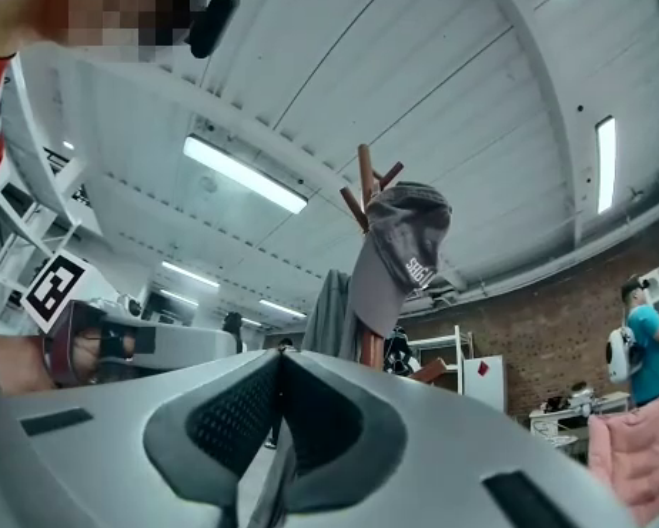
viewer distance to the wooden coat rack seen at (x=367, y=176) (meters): 0.48
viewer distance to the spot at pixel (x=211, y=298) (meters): 5.05
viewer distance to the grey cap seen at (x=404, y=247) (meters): 0.33
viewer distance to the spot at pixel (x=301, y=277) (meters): 4.05
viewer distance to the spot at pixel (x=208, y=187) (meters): 1.85
